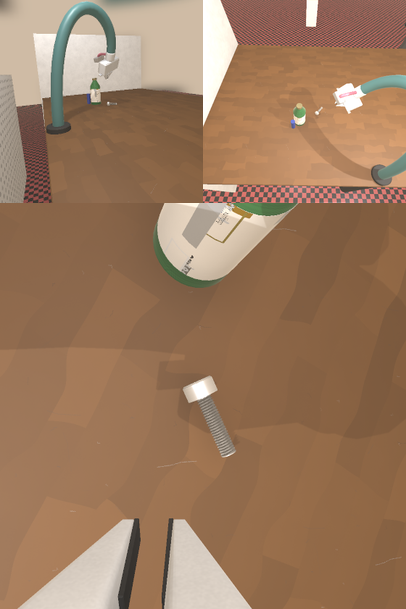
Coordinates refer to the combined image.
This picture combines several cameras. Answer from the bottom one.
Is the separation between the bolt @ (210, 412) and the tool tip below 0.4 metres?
yes

